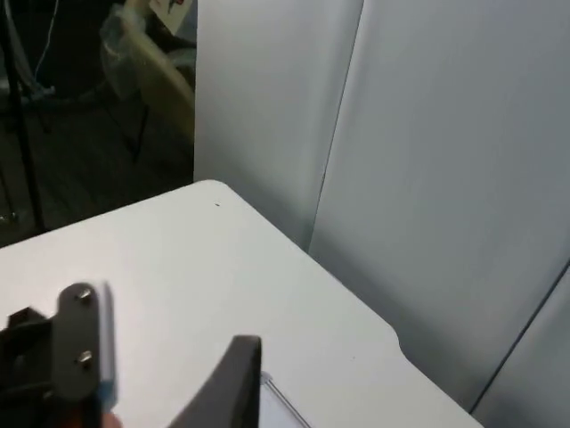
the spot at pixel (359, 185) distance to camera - 0.862 m
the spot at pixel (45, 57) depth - 2.964 m
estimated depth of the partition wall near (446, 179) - 0.726 m
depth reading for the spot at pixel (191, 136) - 2.020 m
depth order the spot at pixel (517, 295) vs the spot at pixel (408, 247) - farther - the spot at pixel (408, 247)
